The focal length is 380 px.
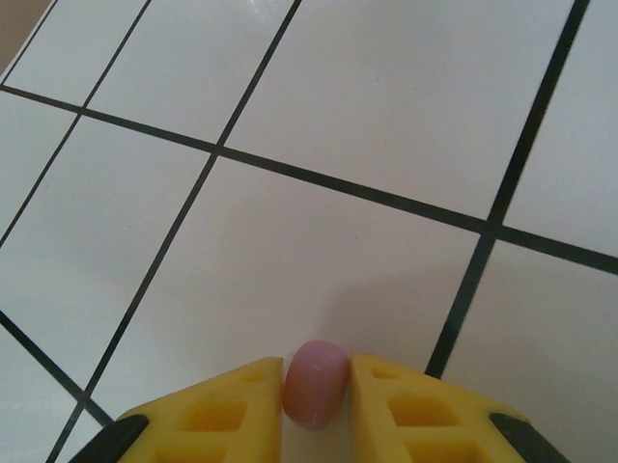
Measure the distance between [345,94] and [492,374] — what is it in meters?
0.10

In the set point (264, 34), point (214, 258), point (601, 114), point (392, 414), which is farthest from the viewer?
point (264, 34)

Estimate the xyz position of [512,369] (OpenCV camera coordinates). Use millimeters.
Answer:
(46, 30, 85)

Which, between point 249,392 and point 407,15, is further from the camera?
point 407,15

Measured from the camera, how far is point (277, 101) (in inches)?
5.54

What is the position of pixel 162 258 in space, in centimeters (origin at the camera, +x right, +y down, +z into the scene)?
(-5.3, 0.8, 13.8)

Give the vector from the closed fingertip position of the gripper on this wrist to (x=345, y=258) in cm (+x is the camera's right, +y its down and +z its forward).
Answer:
(0.8, -2.8, 1.7)

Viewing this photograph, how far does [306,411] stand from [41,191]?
0.17m

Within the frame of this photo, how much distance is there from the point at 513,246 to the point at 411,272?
2.5 centimetres

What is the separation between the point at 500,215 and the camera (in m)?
0.10

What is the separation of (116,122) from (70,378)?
0.371 ft

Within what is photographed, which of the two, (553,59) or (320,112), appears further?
(320,112)

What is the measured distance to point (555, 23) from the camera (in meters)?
0.11

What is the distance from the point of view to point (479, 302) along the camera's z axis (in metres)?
0.09

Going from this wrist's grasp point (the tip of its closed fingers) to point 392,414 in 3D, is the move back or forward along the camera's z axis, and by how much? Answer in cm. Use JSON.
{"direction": "back", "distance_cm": 2.8}

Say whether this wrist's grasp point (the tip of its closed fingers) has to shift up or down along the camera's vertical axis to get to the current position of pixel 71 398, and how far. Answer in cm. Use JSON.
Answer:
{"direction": "down", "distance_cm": 2.3}

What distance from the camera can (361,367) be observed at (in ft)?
0.27

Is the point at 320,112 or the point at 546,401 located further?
the point at 320,112

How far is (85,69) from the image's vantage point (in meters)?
0.21

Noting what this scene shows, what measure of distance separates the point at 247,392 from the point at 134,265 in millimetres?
90

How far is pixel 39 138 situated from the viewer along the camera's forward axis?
7.95 inches

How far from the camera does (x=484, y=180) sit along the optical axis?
101 mm

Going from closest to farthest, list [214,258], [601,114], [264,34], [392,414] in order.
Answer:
[392,414]
[601,114]
[214,258]
[264,34]

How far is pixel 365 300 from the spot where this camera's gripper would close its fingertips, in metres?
0.02

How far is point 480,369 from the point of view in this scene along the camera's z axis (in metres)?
0.09

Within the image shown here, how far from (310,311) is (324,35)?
103 mm

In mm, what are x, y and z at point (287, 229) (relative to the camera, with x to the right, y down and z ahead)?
(-7, -2, 121)
